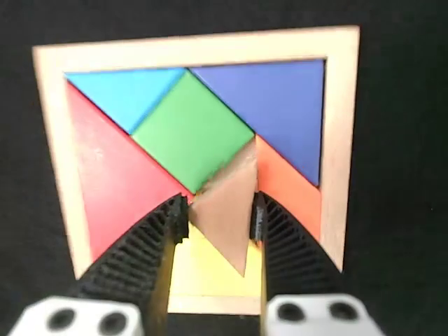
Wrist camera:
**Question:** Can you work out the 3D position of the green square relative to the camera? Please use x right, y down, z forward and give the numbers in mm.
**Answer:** (-11, -12, 130)

